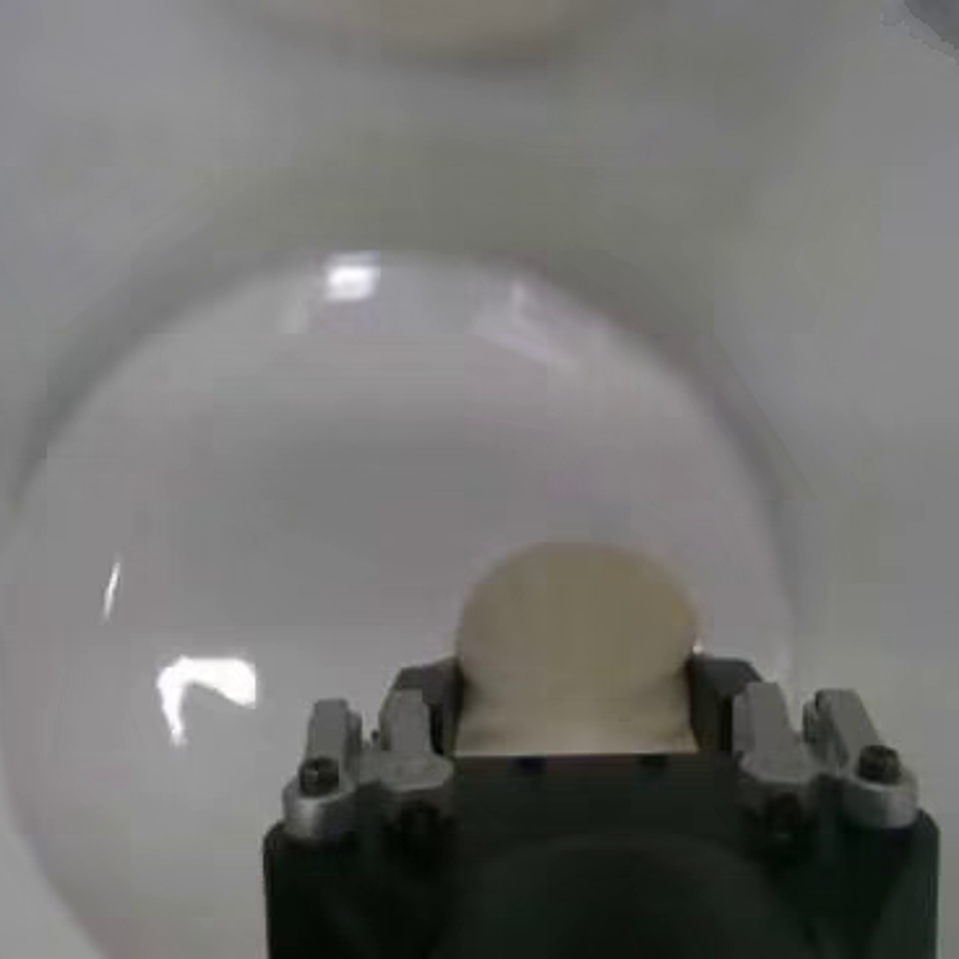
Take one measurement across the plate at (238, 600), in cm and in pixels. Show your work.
True size ~ 30.9 cm
Edges: (2, 747), (690, 386)
Size in the image = sqrt((690 - 2)**2 + (747 - 386)**2) = 777 px
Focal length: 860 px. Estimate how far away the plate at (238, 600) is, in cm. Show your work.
Depth = focal length * true size / size in the image = 860 * 30.9 / 777 = 34.2 cm
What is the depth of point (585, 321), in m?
0.36
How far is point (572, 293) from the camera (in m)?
0.38
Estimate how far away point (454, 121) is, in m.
0.38
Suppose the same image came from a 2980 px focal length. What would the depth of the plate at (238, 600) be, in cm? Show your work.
Depth = focal length * true size / size in the image = 2980 * 30.9 / 777 = 118.5 cm
